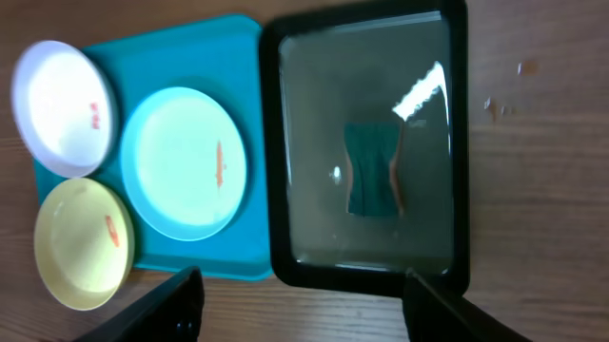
To line up with the gripper, the pale round plate at column 183, row 152 must be moved to the right in this image.
For horizontal centring in the image, the turquoise plastic tray at column 197, row 56 has to move to the right.
In image terms, the vertical direction the pale round plate at column 183, row 152 must move to reach the turquoise plastic tray at column 197, row 56 is up.
